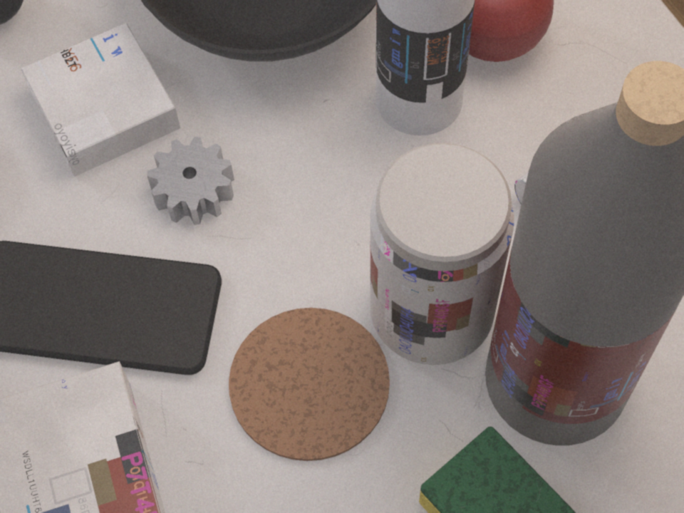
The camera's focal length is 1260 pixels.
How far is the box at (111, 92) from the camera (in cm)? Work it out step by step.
Physical size ≈ 7.9 cm
Opposite edges: (47, 122), (155, 73)
Apparent size = √((155 − 47)² + (122 − 73)²) = 119 px
Distance = focal length × physical size ÷ apparent size = 1260 × 7.9 ÷ 119 = 83.6 cm
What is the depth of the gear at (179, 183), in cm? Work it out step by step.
Physical size ≈ 5.4 cm
Opposite edges: (151, 191), (231, 169)
Apparent size = √((231 − 151)² + (191 − 169)²) = 83 px
Distance = focal length × physical size ÷ apparent size = 1260 × 5.4 ÷ 83 = 82.0 cm
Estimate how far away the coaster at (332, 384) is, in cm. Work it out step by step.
Physical size ≈ 9.8 cm
Opposite edges: (229, 384), (389, 384)
Apparent size = 389 − 229 = 160 px
Distance = focal length × physical size ÷ apparent size = 1260 × 9.8 ÷ 160 = 77.2 cm
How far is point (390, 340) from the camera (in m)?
0.770
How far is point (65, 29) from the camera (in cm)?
90.2
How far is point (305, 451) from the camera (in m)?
0.755
